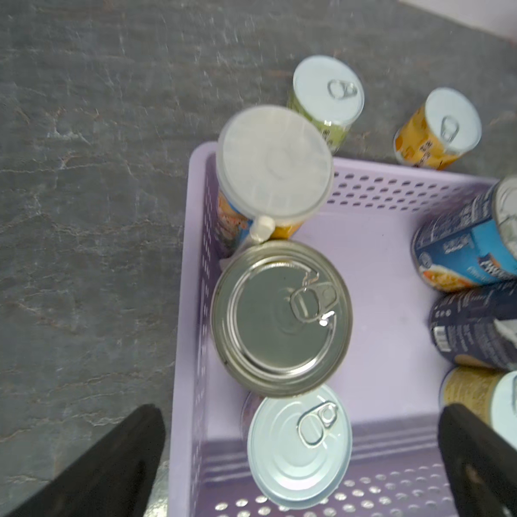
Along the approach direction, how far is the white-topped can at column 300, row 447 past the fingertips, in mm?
61 millimetres
